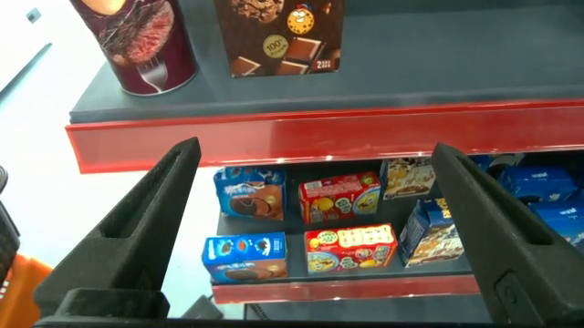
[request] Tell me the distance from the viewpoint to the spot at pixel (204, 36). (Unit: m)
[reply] The spot at pixel (204, 36) appears at a camera distance of 0.285m.
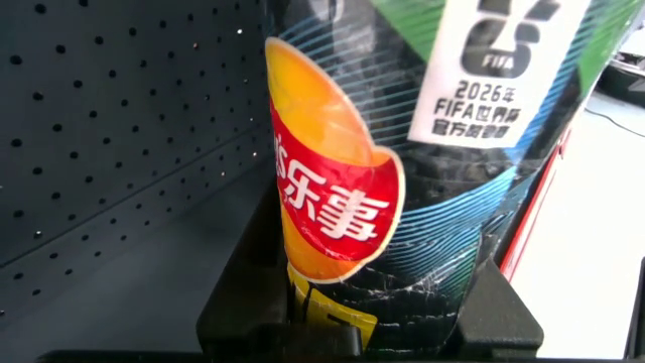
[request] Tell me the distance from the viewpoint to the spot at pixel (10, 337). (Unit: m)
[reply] The spot at pixel (10, 337) appears at a camera distance of 0.265m.
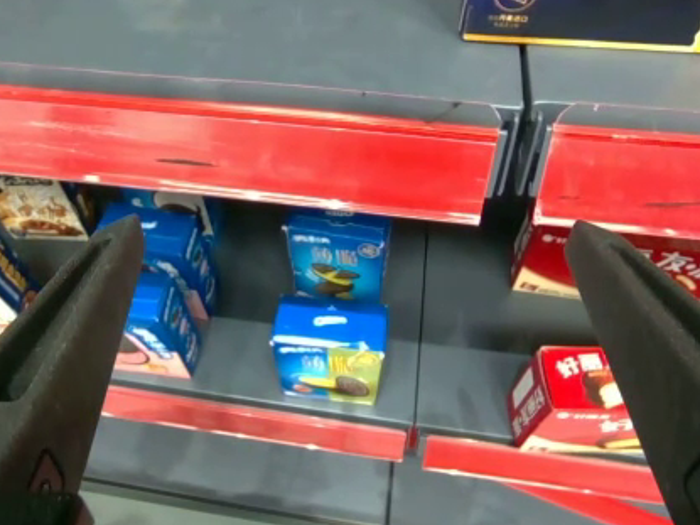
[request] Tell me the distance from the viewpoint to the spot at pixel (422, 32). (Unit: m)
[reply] The spot at pixel (422, 32) appears at a camera distance of 0.239m.
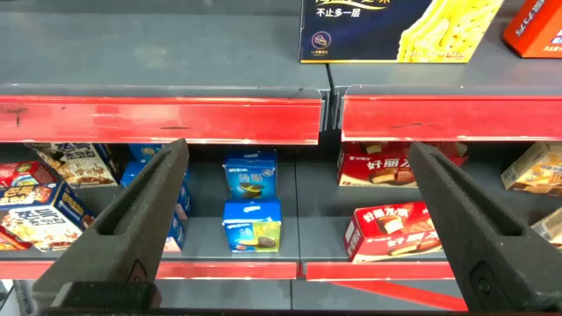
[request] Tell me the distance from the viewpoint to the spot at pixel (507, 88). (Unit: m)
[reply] The spot at pixel (507, 88) appears at a camera distance of 0.246m.
